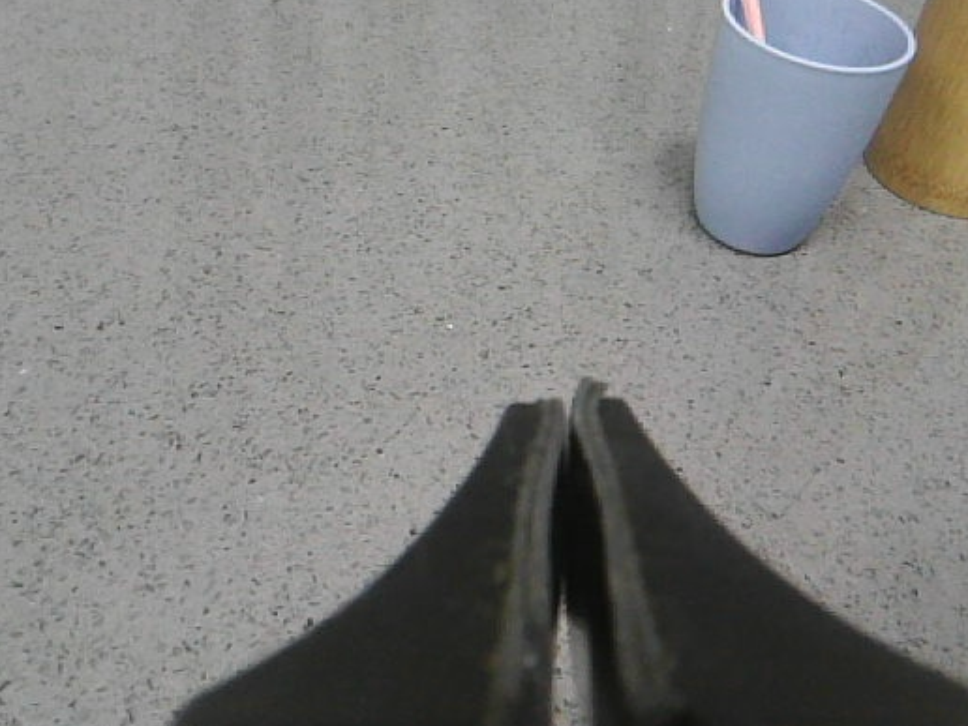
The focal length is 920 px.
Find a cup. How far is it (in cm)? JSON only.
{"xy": [794, 100], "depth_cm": 35.5}
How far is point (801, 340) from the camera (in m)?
0.38
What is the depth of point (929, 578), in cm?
30.5
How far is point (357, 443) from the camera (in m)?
0.31
